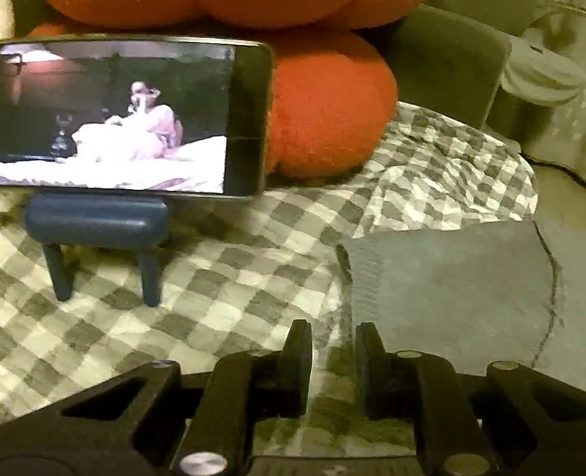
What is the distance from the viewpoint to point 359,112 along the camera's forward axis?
1.089 feet

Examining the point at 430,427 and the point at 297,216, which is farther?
the point at 297,216

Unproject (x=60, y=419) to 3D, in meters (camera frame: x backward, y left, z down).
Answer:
(-0.068, 0.042, 0.032)

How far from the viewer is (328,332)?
21.6cm

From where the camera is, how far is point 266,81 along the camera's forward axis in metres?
0.205

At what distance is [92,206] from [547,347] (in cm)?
24.2

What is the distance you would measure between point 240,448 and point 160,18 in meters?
0.286

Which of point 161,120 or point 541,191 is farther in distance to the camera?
point 541,191

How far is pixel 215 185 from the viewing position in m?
0.210

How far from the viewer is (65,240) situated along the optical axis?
19.4 centimetres

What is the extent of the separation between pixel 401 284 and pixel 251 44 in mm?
143

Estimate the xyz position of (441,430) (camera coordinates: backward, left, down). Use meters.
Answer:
(-0.068, -0.025, 0.033)

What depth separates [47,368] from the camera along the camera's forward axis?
0.605 ft

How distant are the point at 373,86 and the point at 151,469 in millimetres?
349

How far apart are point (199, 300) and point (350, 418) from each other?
0.334ft

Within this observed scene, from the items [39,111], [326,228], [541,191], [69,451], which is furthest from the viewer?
[541,191]

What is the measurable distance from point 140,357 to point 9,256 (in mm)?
111

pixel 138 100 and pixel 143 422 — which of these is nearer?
pixel 143 422

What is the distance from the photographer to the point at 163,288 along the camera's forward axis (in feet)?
0.777

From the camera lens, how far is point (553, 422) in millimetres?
64

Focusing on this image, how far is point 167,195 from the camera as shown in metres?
0.207

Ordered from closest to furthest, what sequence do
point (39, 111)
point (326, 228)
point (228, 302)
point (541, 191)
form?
1. point (39, 111)
2. point (228, 302)
3. point (326, 228)
4. point (541, 191)

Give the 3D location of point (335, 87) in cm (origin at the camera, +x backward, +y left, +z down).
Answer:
(-32.1, -3.1, -11.2)
